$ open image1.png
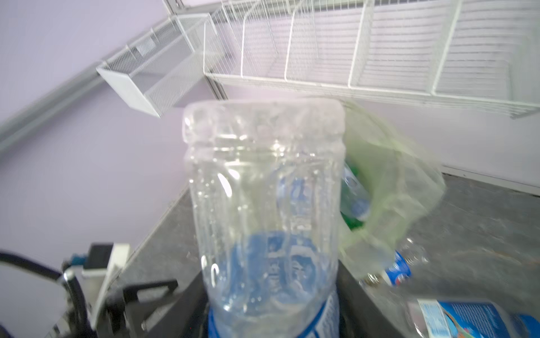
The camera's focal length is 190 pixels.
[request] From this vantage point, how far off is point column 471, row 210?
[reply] 425 millimeters
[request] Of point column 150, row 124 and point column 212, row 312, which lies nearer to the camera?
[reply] point column 212, row 312
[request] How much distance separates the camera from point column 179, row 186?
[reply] 710 millimeters
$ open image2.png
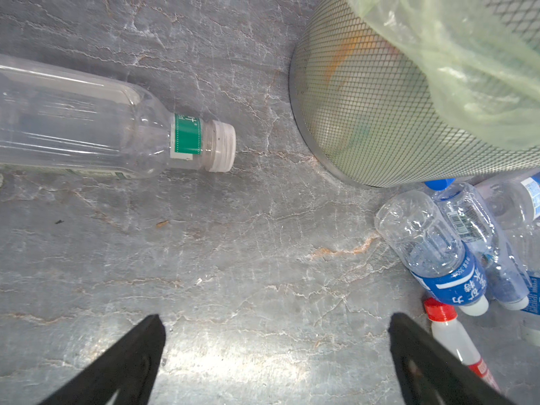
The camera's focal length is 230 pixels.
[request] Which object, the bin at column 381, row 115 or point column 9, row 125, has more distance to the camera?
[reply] the bin at column 381, row 115
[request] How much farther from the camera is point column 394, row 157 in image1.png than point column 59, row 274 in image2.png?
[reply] 59 millimeters
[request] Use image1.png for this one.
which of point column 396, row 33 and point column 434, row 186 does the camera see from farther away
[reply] point column 396, row 33
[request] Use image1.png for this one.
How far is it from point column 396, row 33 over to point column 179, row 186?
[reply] 750 millimeters
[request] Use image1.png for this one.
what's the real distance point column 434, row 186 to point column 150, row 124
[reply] 685 millimeters
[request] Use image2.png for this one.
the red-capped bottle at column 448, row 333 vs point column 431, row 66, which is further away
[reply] the red-capped bottle at column 448, row 333
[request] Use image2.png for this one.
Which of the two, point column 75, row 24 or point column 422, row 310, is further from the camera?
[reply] point column 422, row 310
